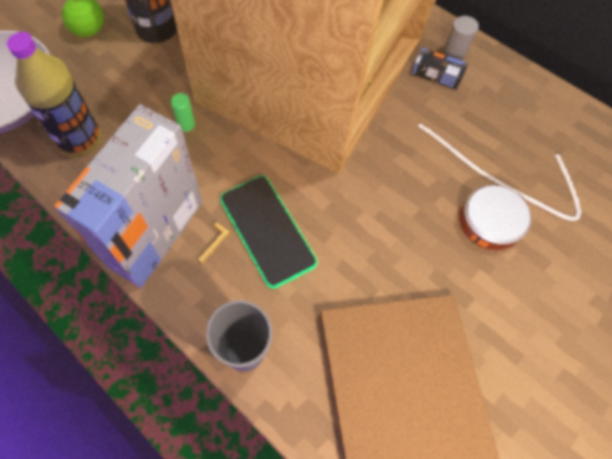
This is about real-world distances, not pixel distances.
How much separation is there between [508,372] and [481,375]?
3.3 centimetres

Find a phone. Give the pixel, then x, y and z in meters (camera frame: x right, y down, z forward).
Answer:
(268, 231), at (-0.053, 0.003, 0.743)

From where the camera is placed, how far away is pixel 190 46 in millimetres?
700

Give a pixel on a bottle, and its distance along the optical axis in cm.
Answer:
[53, 97], 65.2 cm

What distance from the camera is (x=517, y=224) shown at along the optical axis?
73.7 cm

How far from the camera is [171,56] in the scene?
2.829 feet

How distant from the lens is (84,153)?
2.550 feet

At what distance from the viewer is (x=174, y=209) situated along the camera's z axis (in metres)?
0.680

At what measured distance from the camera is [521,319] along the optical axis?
725mm

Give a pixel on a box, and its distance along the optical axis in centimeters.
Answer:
(134, 196), 56.3 centimeters

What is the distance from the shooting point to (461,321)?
69.6cm

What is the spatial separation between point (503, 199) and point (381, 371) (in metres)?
0.285

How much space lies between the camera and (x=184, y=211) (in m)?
0.715

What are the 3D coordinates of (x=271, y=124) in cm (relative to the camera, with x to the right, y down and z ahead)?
(-5.1, -15.2, 76.9)

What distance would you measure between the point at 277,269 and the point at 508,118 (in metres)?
0.424

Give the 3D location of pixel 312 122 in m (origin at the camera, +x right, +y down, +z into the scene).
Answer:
(0.008, -0.142, 0.712)

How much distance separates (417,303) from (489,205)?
0.169m
